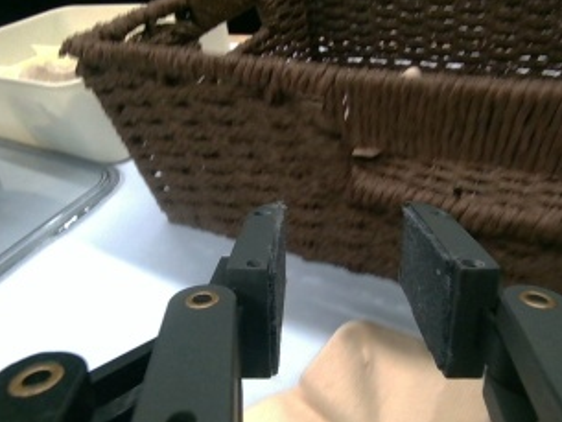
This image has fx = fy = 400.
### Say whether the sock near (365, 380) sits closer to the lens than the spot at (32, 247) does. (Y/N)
Y

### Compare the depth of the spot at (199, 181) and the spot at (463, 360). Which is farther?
The spot at (199, 181)

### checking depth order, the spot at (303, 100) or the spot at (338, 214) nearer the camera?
The spot at (303, 100)

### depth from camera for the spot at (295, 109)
6.0 inches

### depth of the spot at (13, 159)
15.6 inches

